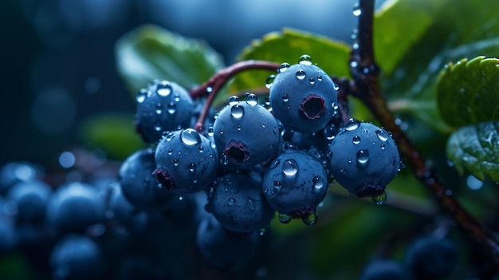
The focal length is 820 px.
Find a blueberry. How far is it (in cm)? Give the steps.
Position in the image: (363, 159)
Opposite edges: (351, 118), (376, 196)
Size in the image = sqrt((376 - 351)^2 + (196 - 118)^2) = 82 px
True size: about 1.5 cm
Distance from the camera = focal length * true size / size in the image = 820 * 1.5 / 82 = 15.0 cm
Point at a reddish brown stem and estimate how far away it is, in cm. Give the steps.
Position in the image: (221, 81)
Opposite edges: (194, 127), (265, 61)
Size in the image = sqrt((265 - 194)^2 + (127 - 61)^2) = 97 px
True size: about 2.0 cm
Distance from the camera = focal length * true size / size in the image = 820 * 2.0 / 97 = 16.9 cm
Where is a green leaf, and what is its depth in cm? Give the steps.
Position in the image: (291, 54)
Opposite edges: (238, 59), (348, 48)
Size in the image = sqrt((348 - 238)^2 + (59 - 48)^2) = 111 px
True size: about 2.6 cm
Distance from the camera = focal length * true size / size in the image = 820 * 2.6 / 111 = 19.2 cm
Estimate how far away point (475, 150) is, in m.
0.17
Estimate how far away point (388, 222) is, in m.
0.25
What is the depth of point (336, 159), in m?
0.15
